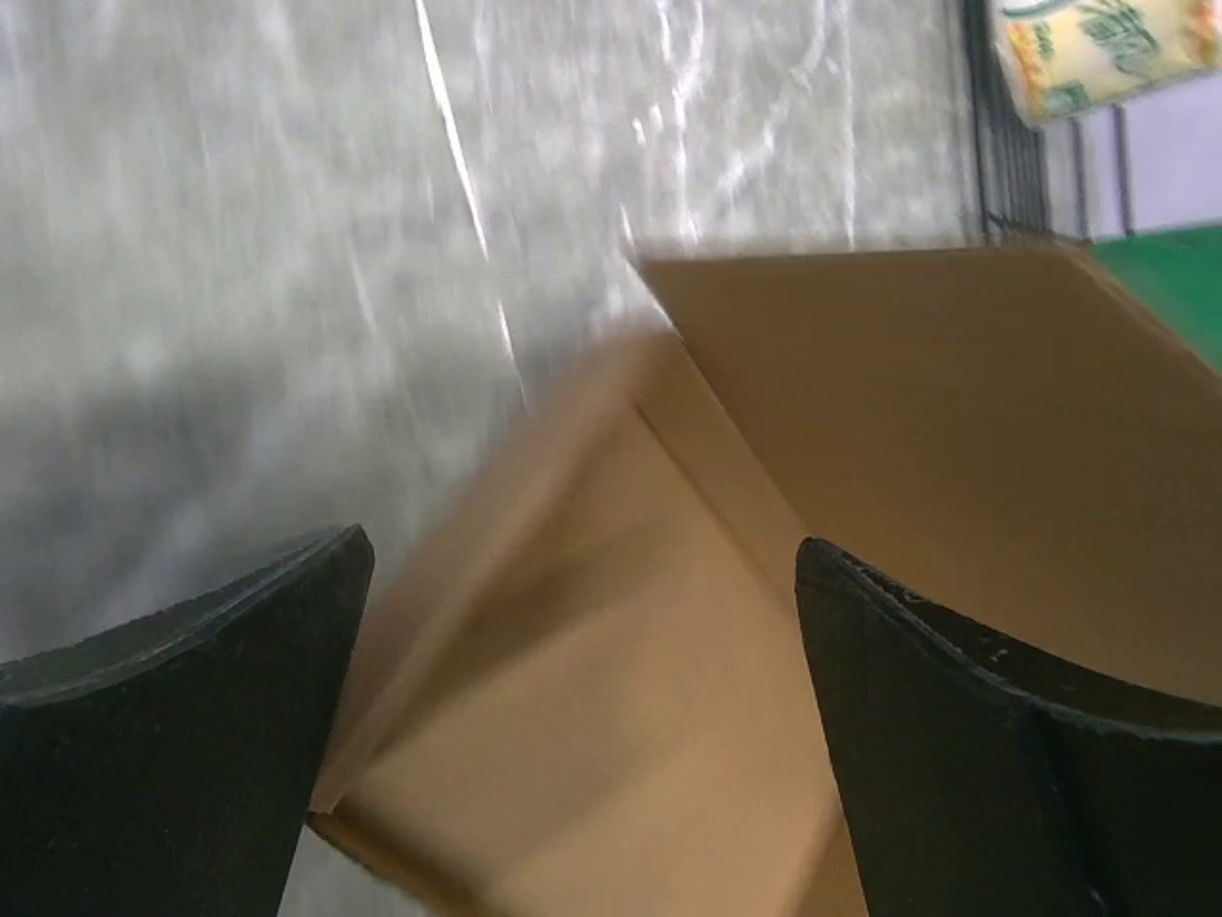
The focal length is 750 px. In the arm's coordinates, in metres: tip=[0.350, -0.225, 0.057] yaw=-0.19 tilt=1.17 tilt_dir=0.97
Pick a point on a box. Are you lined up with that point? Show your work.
Box: at (579, 730)
Spot straight below the gripper: (479, 551)
Gap right in the image ≈ 0.037 m
Gap up in the image ≈ -0.047 m
Image right, in the arm's axes = (cos(yaw), sin(yaw)) = (cos(-0.19), sin(-0.19)) = (0.982, -0.189)
Image up, in the arm's axes = (-sin(yaw), cos(yaw)) = (0.189, 0.982)
Move = gap right × image right + gap up × image up = 0.037 × (0.982, -0.189) + (-0.047) × (0.189, 0.982) = (0.027, -0.053) m
Target = tip + move = (0.350, -0.225) + (0.027, -0.053) = (0.377, -0.278) m
Distance to move = √(0.027² + (-0.053)²) = 0.059 m
Lined up (within 0.02 m)? 0.059 ≥ 0.02, so no
